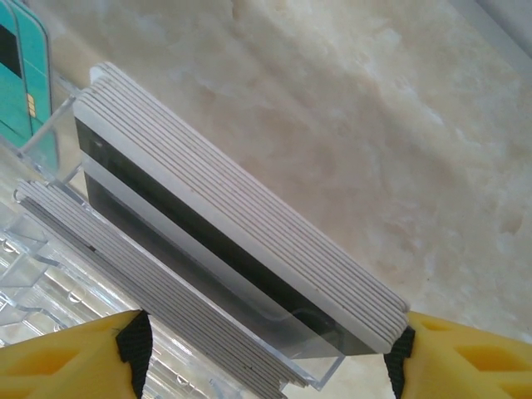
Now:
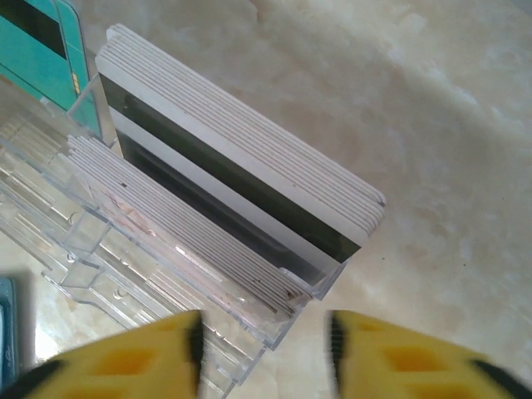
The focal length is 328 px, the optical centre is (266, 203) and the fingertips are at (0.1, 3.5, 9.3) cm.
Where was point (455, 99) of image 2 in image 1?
[424, 118]
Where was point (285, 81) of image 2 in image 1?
[261, 86]
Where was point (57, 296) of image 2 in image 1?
out of view
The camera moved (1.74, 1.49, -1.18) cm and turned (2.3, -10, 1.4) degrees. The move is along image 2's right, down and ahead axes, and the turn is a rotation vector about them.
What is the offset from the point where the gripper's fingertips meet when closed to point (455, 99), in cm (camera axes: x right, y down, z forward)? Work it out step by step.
In image 1: (424, 118)
Lens distortion: small
Corrected for the turn = (424, 118) rotated by (-2.3, 10, -1.4) degrees = (497, 119)
Shift in x = 497 - 455 = 42 px
Pixels from centre = 497 - 266 = 231 px
Depth = (focal length · move right - pixels from centre · move ahead) / shift = (328 · 1.74 - 231 · (-1.18)) / 42 = (570.72 - (-272.58)) / 42 = 843.3 / 42 = 20.1 cm
Right of the camera = (x - centre x) · depth / focal length = (455 - 266) · 20.1 / 328 = 11.6 cm
Down from the camera = (y - centre y) · depth / focal length = (99 - 203) · 20.1 / 328 = -6.4 cm
Offset = (right, down, depth) - fingertips = (11.6, -6.4, 20.1) - (0.1, 3.5, 9.3) = (11.5, -9.9, 10.8) cm
Between the fingers? no
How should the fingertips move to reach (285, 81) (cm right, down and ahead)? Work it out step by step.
In image 1: (261, 86)
Lens distortion: small
Corrected for the turn = (261, 86) rotated by (-2.3, 10, -1.4) degrees = (316, 99)
Shift in x = 316 - 285 = 31 px
Pixels from centre = 316 - 266 = 50 px
Depth = (focal length · move right - pixels from centre · move ahead) / shift = (328 · 1.74 - 50 · (-1.18)) / 31 = (570.72 - (-59)) / 31 = 629.72 / 31 = 20.3 cm
Right of the camera = (x - centre x) · depth / focal length = (285 - 266) · 20.3 / 328 = 1.2 cm
Down from the camera = (y - centre y) · depth / focal length = (81 - 203) · 20.3 / 328 = -7.6 cm
Offset = (right, down, depth) - fingertips = (1.2, -7.6, 20.3) - (0.1, 3.5, 9.3) = (1.1, -11.1, 11.0) cm
Between the fingers? no
